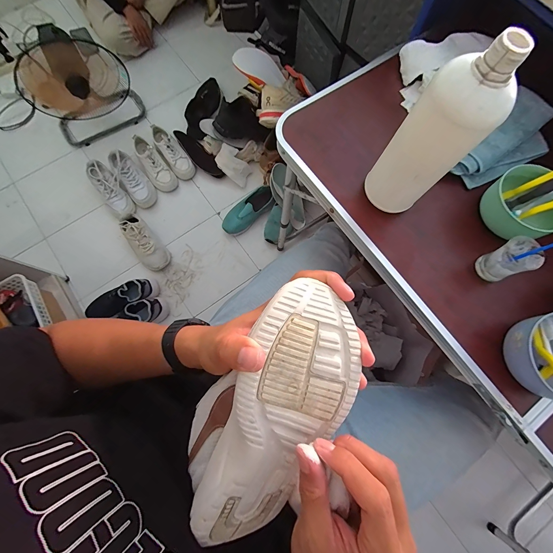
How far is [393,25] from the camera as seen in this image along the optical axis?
696 millimetres

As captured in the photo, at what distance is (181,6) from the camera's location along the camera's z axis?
4.115 feet

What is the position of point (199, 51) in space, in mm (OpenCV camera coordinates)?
(-363, -1063, 1303)

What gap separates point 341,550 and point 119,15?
1.703 metres

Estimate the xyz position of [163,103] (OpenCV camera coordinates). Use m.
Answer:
(-0.504, -0.774, 1.232)

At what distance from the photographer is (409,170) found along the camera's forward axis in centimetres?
35.4

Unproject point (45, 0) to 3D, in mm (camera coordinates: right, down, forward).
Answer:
(-1088, -1299, 1297)

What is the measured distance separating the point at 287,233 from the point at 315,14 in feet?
2.235

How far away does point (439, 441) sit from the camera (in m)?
0.423

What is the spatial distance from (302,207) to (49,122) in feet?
3.603

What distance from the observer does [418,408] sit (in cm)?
45.3

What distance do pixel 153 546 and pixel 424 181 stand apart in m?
0.467

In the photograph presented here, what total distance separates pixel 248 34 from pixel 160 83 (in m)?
0.466

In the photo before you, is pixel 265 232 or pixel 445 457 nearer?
pixel 445 457

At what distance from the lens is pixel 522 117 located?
464 mm

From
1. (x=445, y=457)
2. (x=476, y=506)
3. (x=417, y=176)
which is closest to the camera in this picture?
(x=417, y=176)

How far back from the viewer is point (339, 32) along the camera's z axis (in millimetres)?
809

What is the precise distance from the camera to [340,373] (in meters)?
0.217

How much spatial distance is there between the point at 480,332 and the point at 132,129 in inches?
54.16

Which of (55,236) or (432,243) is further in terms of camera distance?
(55,236)

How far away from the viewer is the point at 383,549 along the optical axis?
0.543 feet

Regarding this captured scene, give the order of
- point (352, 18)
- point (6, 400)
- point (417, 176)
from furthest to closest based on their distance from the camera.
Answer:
point (352, 18) > point (417, 176) > point (6, 400)

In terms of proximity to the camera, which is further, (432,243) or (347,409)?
(432,243)
